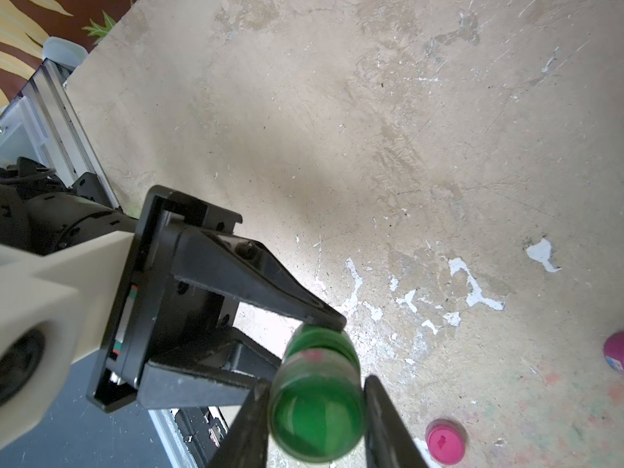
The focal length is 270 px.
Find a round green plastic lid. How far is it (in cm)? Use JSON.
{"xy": [315, 420], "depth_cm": 8.5}
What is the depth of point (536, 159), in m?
0.258
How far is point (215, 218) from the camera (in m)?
0.149
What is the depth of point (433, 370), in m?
0.270
